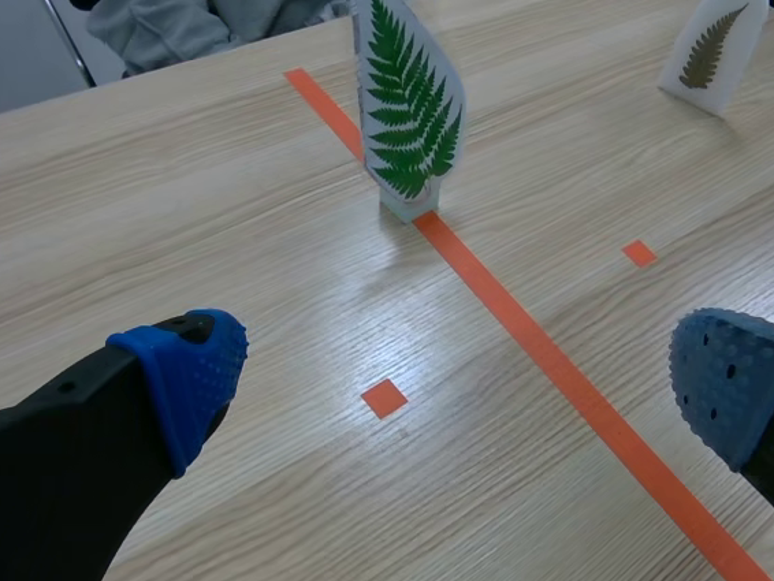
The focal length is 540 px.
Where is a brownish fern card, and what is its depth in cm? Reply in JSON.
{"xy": [711, 43], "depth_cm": 41.8}
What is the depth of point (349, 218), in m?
0.374
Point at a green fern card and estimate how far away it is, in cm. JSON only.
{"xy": [406, 104], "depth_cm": 29.7}
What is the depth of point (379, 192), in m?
0.390
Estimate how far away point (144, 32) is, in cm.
58.5
